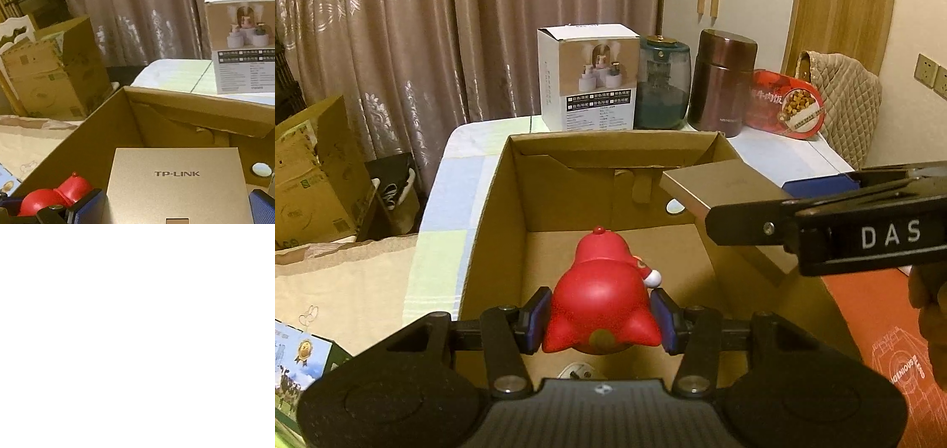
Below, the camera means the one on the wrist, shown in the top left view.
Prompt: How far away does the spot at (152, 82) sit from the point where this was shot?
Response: I'd say 60.1 cm.

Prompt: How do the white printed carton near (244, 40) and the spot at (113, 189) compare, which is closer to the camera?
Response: The closer one is the spot at (113, 189).

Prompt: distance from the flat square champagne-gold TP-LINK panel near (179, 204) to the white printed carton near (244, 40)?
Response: They're about 36.8 cm apart.

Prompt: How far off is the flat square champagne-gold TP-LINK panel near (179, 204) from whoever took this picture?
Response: Roughly 13.2 cm from the viewpoint.

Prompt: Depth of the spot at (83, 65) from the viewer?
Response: Looks like 114.3 cm.

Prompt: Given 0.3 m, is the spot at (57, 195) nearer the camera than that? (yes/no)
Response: Yes

